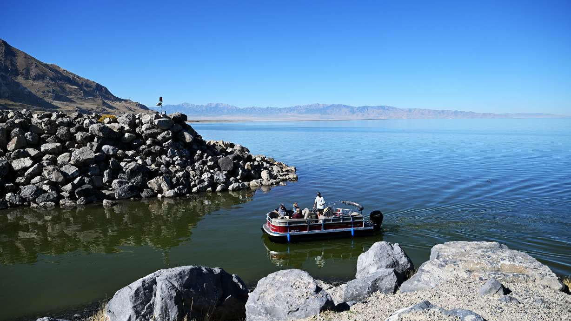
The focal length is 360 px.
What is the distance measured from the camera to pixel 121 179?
3177 cm

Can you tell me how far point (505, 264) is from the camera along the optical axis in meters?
13.2

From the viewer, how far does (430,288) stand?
11.8 m

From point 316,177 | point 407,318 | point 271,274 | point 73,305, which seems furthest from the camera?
point 316,177

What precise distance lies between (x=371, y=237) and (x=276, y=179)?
17843 mm

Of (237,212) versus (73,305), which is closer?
(73,305)

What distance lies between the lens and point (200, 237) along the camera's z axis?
73.3ft

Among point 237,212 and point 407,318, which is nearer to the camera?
point 407,318

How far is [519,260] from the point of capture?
43.4 feet

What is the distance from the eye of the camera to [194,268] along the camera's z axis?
468 inches

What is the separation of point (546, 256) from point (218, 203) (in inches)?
888

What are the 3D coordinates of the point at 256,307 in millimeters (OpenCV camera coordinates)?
(-848, 4296, 10586)

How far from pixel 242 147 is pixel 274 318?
111 feet

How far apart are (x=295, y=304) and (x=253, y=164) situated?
100 ft

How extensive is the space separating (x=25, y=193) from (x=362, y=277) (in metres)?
28.5

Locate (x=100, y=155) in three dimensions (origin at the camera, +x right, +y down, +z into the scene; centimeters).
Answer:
(-1641, -47, 3212)

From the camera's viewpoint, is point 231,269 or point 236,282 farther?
point 231,269

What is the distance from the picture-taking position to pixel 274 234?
68.3ft

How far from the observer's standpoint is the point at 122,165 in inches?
1287

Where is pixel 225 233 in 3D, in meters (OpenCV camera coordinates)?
(-3.77, 4.63, 22.91)

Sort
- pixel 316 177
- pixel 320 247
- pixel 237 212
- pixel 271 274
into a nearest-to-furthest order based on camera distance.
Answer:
pixel 271 274 < pixel 320 247 < pixel 237 212 < pixel 316 177

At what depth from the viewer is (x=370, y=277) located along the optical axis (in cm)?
1272

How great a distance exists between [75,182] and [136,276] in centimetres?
1720
